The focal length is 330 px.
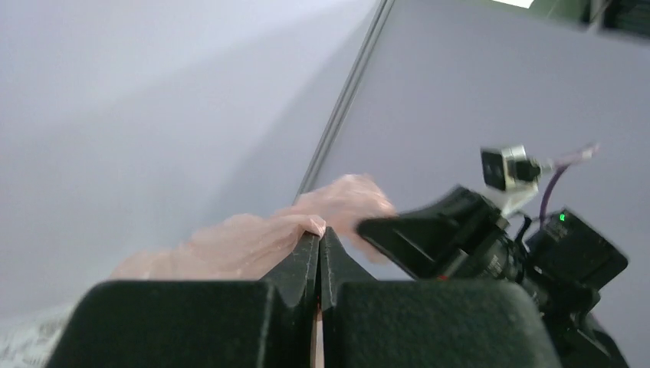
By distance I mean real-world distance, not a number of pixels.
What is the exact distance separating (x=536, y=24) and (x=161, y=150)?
834 millimetres

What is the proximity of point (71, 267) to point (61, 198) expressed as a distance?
0.17 m

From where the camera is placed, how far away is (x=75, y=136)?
0.55 metres

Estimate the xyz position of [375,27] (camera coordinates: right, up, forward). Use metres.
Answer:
(0.138, 0.444, 0.913)

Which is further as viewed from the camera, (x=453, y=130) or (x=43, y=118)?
(x=453, y=130)

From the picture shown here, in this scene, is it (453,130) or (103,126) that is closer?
(103,126)

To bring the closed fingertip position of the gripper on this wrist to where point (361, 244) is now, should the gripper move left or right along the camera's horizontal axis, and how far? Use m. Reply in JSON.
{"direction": "right", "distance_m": 0.035}

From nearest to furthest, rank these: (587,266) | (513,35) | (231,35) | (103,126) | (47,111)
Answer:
(587,266) < (47,111) < (103,126) < (231,35) < (513,35)

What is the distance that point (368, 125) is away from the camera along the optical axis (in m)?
0.94

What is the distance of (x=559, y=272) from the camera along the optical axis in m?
0.30

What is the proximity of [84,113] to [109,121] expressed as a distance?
3.8 centimetres

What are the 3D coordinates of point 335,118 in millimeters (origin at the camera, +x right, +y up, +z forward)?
(26, 206, 986)

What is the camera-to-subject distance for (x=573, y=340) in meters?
0.30

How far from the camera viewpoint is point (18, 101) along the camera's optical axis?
475 mm

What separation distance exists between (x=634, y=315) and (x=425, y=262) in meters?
0.61

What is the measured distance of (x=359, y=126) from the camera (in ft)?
3.12

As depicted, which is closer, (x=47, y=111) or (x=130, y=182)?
(x=47, y=111)

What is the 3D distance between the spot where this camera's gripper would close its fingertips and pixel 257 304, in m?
0.12

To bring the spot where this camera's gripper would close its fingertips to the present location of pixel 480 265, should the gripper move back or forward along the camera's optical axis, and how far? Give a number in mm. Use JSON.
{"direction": "forward", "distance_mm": 145}

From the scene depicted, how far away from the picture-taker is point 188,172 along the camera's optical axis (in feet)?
2.44

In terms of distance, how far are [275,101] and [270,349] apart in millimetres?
814

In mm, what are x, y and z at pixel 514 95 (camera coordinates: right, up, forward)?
(416, 204, 723)

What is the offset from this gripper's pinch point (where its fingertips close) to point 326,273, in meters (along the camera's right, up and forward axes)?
(0.002, -0.005, -0.058)

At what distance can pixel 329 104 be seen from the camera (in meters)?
0.96

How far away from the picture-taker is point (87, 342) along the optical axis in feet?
0.10

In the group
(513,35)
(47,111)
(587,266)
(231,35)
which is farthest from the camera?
(513,35)

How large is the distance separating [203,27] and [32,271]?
56.2 cm
